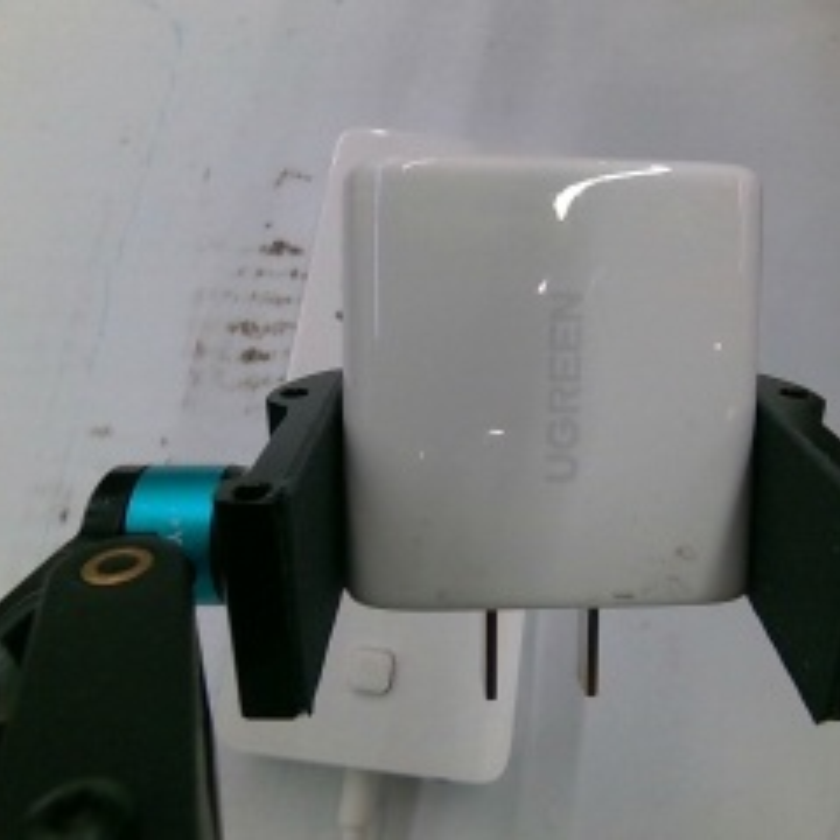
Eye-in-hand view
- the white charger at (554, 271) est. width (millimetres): 48
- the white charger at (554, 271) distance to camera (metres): 0.09
